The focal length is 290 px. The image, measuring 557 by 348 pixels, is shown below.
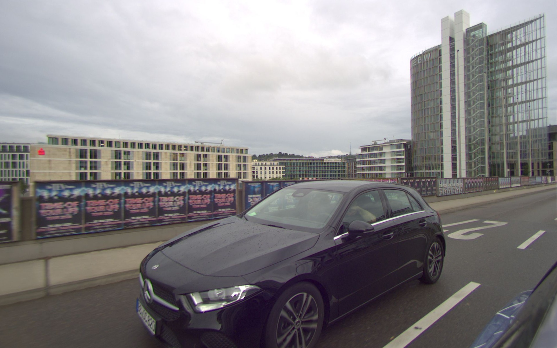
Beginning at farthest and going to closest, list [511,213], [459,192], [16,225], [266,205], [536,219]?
[459,192]
[511,213]
[536,219]
[16,225]
[266,205]

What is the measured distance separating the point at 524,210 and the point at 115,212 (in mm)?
14781

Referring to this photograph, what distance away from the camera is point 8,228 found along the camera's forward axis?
4339 mm

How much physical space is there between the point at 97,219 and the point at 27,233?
0.95 metres

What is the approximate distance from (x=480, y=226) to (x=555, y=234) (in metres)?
1.57

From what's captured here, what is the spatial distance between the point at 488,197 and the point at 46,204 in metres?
20.5

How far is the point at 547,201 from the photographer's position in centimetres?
1590

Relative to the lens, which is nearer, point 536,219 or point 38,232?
point 38,232

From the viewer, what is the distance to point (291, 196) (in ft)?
13.7

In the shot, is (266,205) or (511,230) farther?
(511,230)

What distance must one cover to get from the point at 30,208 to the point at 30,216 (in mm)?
114

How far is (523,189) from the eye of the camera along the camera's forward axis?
24.9 m

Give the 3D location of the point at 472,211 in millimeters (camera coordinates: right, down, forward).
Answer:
(8006, 1589, 11642)

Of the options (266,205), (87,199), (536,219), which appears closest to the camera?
(266,205)

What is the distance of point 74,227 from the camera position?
16.0 ft

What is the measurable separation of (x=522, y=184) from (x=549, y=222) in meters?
23.2

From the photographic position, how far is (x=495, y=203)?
49.0ft

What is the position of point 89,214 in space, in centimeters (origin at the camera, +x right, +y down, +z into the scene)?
(-322, 73, 501)

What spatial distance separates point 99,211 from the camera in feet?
16.8

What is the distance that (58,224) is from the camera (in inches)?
186

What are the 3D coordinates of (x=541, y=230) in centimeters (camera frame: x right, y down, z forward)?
(715, 154, 771)

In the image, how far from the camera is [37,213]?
4573 mm

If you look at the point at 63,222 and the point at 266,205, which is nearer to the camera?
the point at 266,205
